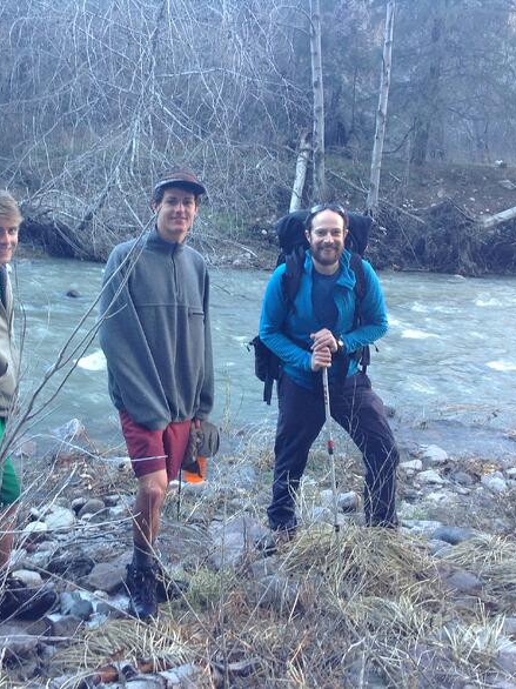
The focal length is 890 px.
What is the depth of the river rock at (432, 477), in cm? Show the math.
Opposite edges: (416, 476), (445, 480)
True size ~ 20.0 cm
Size in pixels = sqrt((445 - 416)**2 + (480 - 476)**2) = 29 px
Distance = focal length * true size / size in pixels = 890 * 20.0 / 29 = 613.8 cm
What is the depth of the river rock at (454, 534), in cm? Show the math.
Opposite edges: (433, 531), (470, 538)
True size ~ 19.5 cm
Size in pixels = sqrt((470 - 433)**2 + (538 - 531)**2) = 38 px
Distance = focal length * true size / size in pixels = 890 * 19.5 / 38 = 456.7 cm
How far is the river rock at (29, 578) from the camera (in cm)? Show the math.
Opposite edges: (16, 570), (41, 586)
True size ~ 12.7 cm
Size in pixels = sqrt((41 - 16)**2 + (586 - 570)**2) = 30 px
Distance = focal length * true size / size in pixels = 890 * 12.7 / 30 = 376.8 cm
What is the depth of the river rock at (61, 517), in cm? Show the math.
Opposite edges: (43, 518), (75, 518)
True size ~ 17.4 cm
Size in pixels = 75 - 43 = 32 px
Distance = focal length * true size / size in pixels = 890 * 17.4 / 32 = 483.9 cm
